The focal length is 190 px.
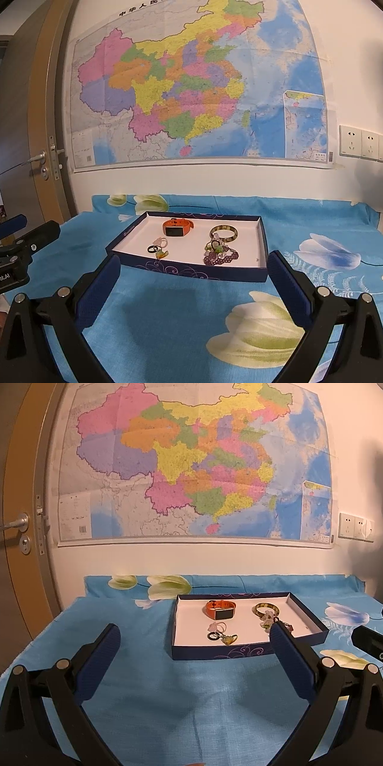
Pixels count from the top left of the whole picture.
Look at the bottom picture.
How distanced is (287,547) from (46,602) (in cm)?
73.9

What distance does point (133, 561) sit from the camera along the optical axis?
20.54 inches

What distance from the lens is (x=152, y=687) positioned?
8.76 inches

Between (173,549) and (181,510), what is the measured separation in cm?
10.8

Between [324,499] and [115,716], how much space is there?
733 millimetres

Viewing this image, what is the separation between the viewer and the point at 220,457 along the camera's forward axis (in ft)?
1.394

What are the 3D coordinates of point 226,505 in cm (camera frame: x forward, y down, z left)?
(47.2, -18.6, -9.5)

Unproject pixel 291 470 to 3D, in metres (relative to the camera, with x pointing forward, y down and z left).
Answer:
(0.431, -0.309, -0.295)

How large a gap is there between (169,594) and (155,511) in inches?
9.14

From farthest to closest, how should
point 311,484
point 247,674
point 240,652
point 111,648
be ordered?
point 311,484 > point 240,652 > point 247,674 > point 111,648

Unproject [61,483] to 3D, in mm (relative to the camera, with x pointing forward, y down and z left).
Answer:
(438, -290, 421)

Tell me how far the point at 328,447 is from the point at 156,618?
76.0cm

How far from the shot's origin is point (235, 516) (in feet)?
1.581

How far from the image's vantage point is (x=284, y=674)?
23.4 centimetres

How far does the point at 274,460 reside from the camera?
0.424 meters

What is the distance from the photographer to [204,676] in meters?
0.247

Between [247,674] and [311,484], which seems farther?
[311,484]

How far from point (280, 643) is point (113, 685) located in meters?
0.237

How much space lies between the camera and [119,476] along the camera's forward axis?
0.444 metres

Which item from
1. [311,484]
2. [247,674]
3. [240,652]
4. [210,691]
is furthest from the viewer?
[311,484]

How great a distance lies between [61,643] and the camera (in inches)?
10.89

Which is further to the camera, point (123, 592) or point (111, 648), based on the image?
point (123, 592)

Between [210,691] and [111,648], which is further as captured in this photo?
[210,691]
